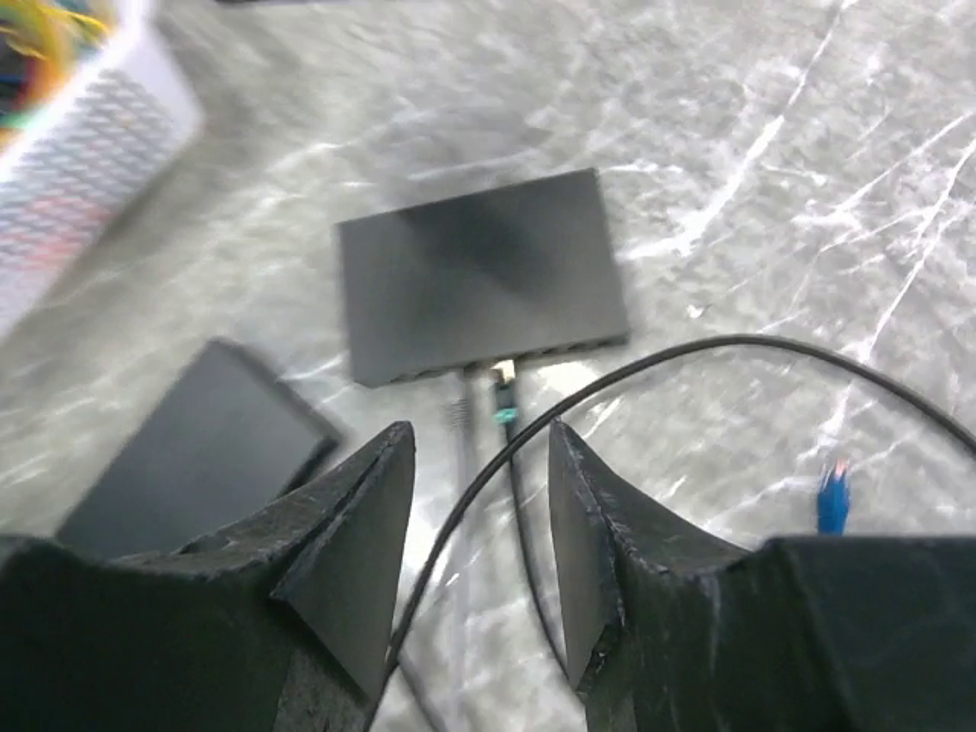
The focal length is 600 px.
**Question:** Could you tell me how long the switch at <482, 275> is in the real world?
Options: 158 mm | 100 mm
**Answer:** 158 mm

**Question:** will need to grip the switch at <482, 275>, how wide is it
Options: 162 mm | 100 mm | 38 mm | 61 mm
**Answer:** 100 mm

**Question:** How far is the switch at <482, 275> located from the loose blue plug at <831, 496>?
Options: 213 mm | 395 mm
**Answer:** 213 mm

